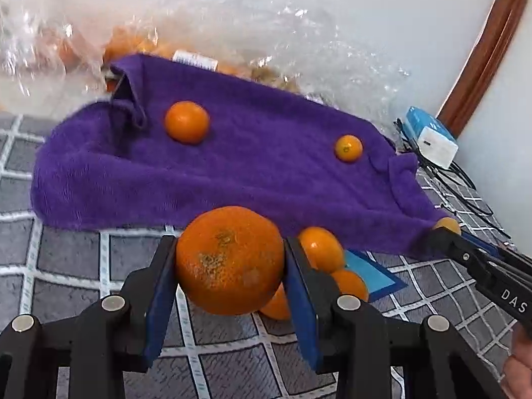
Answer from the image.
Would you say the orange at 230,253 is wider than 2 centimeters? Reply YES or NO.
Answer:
YES
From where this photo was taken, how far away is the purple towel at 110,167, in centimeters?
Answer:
16.9 centimeters
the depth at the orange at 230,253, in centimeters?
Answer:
9.9 centimeters
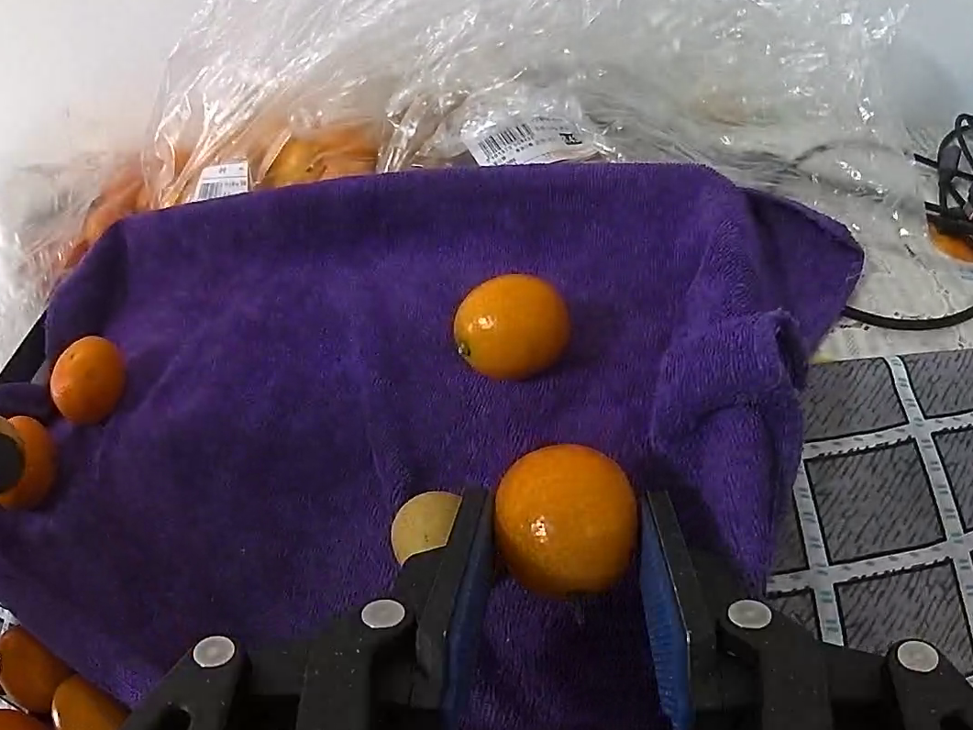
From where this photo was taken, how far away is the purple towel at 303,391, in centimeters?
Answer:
18.5 centimeters
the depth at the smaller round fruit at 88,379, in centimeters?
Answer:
17.3 centimeters
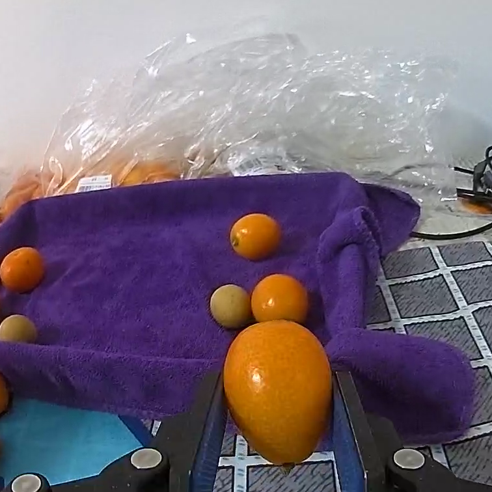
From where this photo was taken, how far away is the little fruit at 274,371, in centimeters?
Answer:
10.4 centimeters
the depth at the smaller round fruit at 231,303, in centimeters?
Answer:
21.7 centimeters
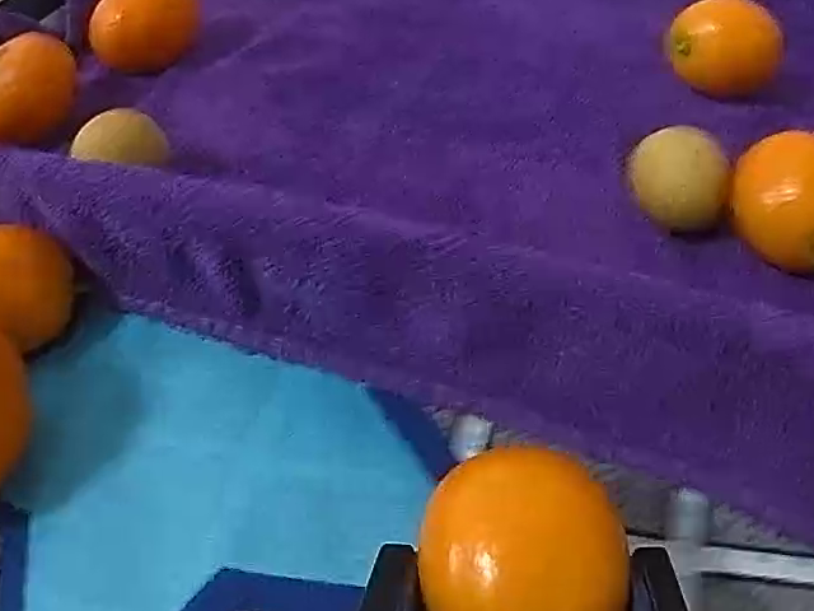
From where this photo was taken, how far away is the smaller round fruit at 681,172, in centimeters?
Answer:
17.1 centimeters
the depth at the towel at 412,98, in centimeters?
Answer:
22.0 centimeters
